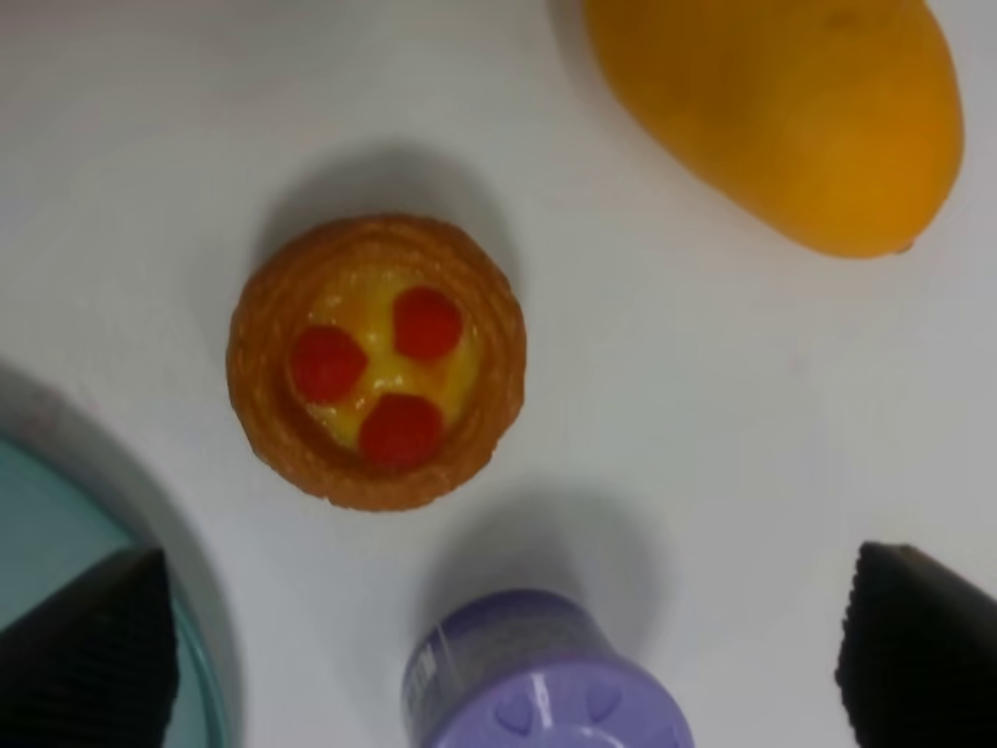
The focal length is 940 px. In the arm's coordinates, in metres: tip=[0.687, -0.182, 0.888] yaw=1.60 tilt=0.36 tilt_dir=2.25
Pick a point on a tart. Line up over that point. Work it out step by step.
Tart: pixel (374, 360)
Going straight down, the gripper lands at: (384, 435)
Error right in the picture ≈ -0.002 m
Error up in the picture ≈ 0.017 m
Picture right, in the arm's axes = (cos(yaw), sin(yaw)) = (cos(1.60), sin(1.60)) = (-0.029, 1.000)
Picture up, in the arm's axes = (-sin(yaw), cos(yaw)) = (-1.000, -0.029)
Move = error right * picture right + error up * picture up = -0.002 * (-0.029, 1.000) + 0.017 * (-1.000, -0.029) = (-0.017, -0.002) m
Goal = tip + move = (0.687, -0.182) + (-0.017, -0.002) = (0.670, -0.184) m
Length of the move = sqrt((-0.017)^2 + (-0.002)^2) = 0.017 m
Lined up to begin with (within 0.02 m)? 0.017 < 0.02, so yes
